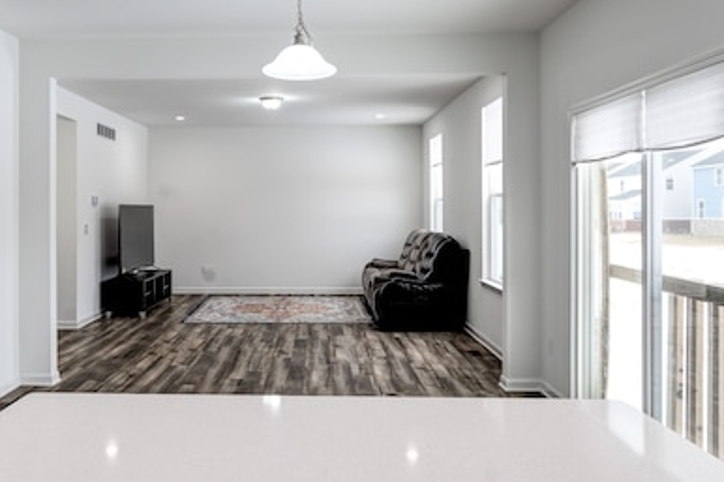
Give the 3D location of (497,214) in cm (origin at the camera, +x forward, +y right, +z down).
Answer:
(599, 126, -26)

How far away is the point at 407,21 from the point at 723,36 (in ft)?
6.97

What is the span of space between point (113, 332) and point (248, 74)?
336cm

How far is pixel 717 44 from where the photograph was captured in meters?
2.62

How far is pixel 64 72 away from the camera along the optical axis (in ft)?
14.6

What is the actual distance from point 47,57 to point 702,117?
4247mm

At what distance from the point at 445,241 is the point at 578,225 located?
263cm

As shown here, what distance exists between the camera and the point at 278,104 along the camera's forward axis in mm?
6635

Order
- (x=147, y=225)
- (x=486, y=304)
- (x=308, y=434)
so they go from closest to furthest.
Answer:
(x=308, y=434) → (x=486, y=304) → (x=147, y=225)

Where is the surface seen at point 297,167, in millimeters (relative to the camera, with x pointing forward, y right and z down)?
(9051, -973, -1087)

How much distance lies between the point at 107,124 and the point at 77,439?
6.89 m

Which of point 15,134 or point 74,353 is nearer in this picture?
point 15,134

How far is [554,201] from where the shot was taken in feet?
14.6

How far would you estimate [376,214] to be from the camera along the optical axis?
30.1ft

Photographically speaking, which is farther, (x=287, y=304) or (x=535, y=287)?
(x=287, y=304)

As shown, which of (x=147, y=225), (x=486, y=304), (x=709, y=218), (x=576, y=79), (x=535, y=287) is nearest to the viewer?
(x=709, y=218)

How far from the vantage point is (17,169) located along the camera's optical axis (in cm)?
437

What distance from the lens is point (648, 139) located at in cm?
320

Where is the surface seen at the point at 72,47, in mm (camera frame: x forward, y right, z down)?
(4435, -2196, -1463)

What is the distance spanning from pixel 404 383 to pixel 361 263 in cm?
453

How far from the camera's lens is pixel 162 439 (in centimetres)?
116

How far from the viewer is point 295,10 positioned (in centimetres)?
394
